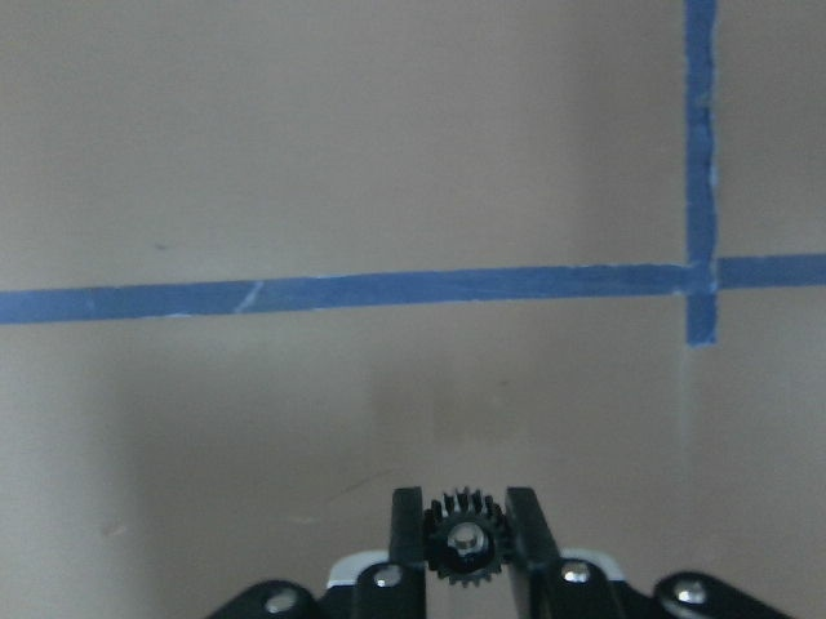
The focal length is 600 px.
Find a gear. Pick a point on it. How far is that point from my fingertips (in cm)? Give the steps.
Where the fingertips would meet: at (462, 526), depth ≈ 16.0 cm
Gear: at (466, 525), depth ≈ 13.9 cm
Forward = object depth - fingertip depth = 13.9 - 16.0 = -2.1 cm
Right of the fingertips ≈ -0.1 cm
Down from the fingertips ≈ -0.8 cm
Total distance = sqrt(forward^2 + right^2 + down^2) = sqrt((-2.1)^2 + (-0.1)^2 + (-0.8)^2) = 2.2 cm
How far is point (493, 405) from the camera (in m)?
0.189
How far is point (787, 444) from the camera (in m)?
0.195
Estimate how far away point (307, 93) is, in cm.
17.5
